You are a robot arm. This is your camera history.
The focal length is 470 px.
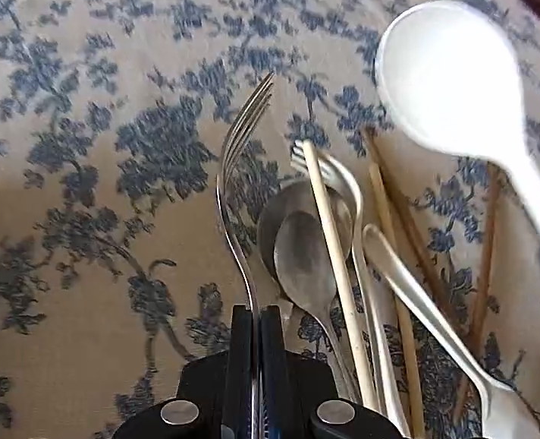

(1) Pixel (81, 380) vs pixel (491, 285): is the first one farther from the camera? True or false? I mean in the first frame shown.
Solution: false
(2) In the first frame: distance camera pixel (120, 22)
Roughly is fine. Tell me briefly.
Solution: 11 inches or so.
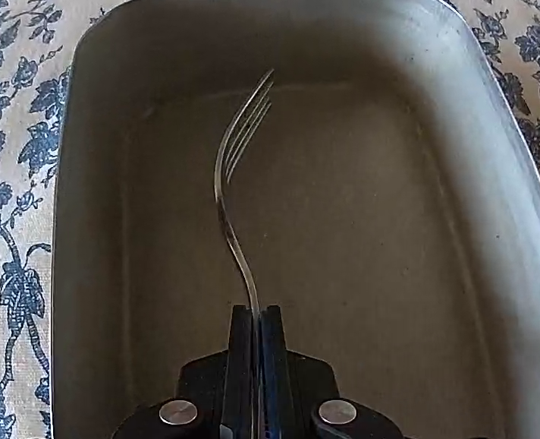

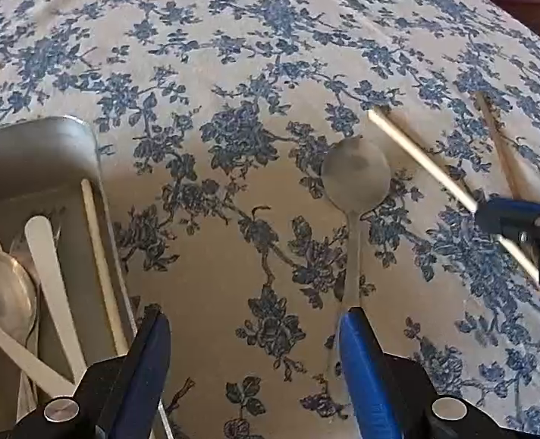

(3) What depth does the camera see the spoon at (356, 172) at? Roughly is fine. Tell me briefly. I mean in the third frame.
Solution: Estimated at 11 inches.
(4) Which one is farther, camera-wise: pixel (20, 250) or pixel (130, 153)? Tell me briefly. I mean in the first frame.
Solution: pixel (130, 153)
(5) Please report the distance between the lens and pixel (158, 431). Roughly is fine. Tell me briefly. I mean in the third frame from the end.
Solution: Somewhere near 3 inches.
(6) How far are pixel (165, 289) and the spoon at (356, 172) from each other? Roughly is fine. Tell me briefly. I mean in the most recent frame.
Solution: That's roughly 5 inches.
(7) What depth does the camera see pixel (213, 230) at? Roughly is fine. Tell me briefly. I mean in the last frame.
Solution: The depth is 10 inches.
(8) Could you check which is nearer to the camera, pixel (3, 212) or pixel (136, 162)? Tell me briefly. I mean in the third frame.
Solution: Closer: pixel (3, 212)
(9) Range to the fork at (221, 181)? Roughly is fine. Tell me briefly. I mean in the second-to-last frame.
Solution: 6 inches or so.
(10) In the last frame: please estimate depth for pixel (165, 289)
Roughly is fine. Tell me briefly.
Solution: Pixel (165, 289) sits about 9 inches away.
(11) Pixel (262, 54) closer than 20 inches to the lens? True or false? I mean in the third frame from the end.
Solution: true
